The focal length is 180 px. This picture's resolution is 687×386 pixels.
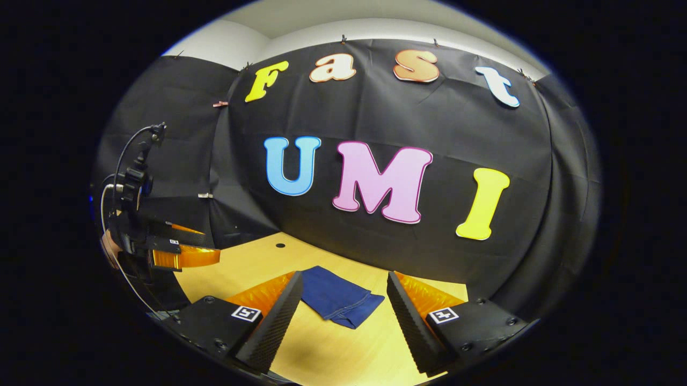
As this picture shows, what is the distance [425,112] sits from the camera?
0.522 meters

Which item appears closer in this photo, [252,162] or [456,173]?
[456,173]

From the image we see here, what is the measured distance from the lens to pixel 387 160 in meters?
0.596

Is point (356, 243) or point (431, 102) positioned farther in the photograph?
point (356, 243)

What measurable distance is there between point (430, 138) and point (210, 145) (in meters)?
1.210

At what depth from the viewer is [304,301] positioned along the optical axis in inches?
18.98

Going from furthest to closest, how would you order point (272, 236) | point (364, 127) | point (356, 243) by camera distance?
point (272, 236), point (356, 243), point (364, 127)

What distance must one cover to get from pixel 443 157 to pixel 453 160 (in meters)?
0.038

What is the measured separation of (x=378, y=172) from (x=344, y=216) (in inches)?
10.23

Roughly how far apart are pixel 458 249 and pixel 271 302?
2.354ft

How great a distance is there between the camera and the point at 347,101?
62.7 cm

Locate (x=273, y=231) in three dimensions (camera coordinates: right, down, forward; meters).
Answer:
(-0.449, 0.248, 1.018)

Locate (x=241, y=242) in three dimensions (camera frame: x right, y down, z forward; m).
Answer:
(-0.695, 0.344, 0.977)

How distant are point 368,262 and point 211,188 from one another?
1.072 metres

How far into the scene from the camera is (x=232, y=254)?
69.6 cm

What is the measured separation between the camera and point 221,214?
91.3 cm

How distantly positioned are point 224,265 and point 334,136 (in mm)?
817

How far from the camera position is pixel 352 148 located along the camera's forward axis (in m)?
0.634

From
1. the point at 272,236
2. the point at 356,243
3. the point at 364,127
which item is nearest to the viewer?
the point at 364,127

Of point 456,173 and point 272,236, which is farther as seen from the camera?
point 272,236

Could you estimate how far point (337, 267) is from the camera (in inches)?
30.35

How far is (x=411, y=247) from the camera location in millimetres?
651

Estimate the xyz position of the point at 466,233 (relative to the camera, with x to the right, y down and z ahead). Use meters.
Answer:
(0.473, 0.158, 0.527)
